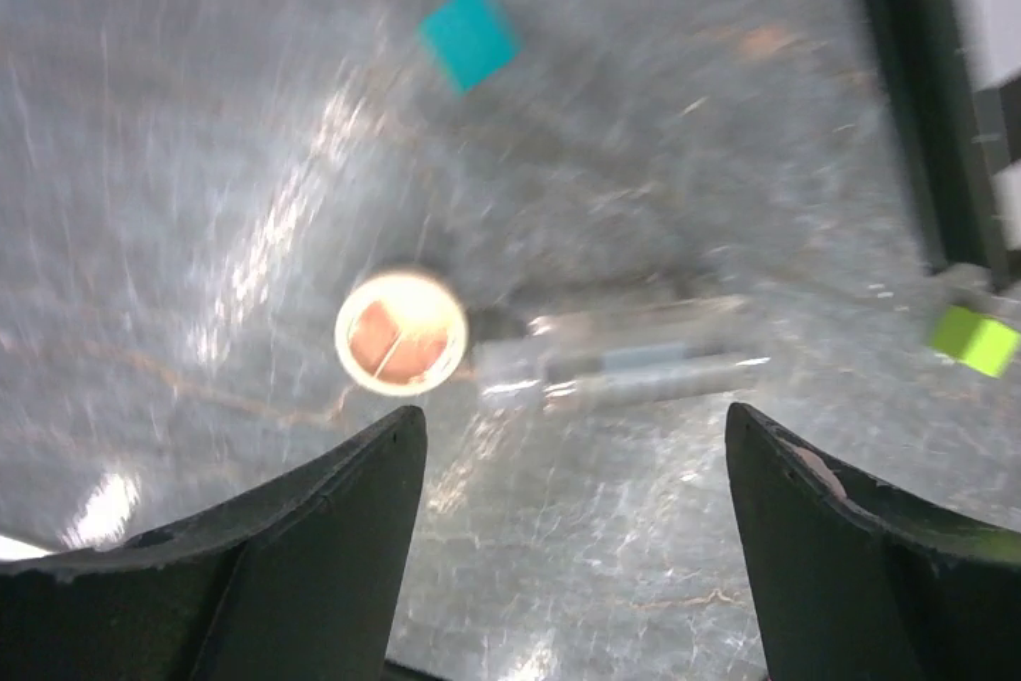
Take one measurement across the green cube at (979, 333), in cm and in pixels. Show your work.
True span: about 2.4 cm
Endpoints: (964, 362), (988, 317)
Apparent span = sqrt((988 - 964)^2 + (362 - 317)^2) = 51 px
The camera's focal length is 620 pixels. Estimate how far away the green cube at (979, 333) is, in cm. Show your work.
Distance from the camera = focal length * true span / apparent span = 620 * 2.4 / 51 = 29.2 cm
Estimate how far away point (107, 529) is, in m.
0.255
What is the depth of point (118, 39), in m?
0.203
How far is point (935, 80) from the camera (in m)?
0.232
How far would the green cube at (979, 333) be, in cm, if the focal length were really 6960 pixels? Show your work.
Distance from the camera = focal length * true span / apparent span = 6960 * 2.4 / 51 = 327.5 cm
